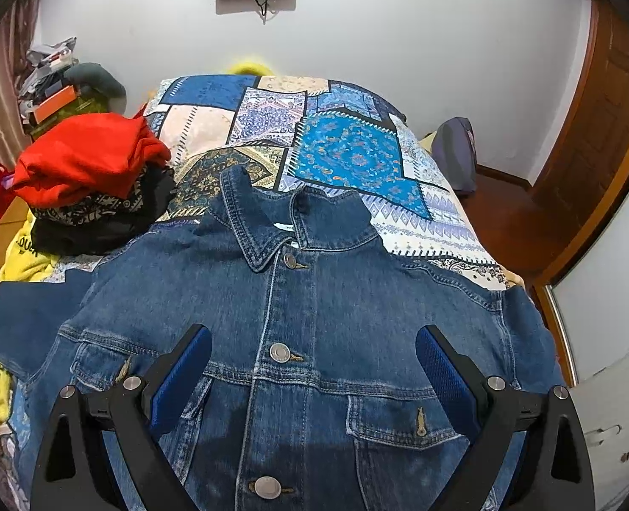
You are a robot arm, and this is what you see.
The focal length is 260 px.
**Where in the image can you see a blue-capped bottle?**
I can't find the blue-capped bottle in this picture.

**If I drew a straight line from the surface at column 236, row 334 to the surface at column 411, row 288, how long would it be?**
approximately 191 millimeters

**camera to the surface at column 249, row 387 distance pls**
approximately 159 millimeters

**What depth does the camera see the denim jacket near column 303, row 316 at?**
approximately 217 millimeters

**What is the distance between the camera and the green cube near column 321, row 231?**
The camera can't see the green cube from here.

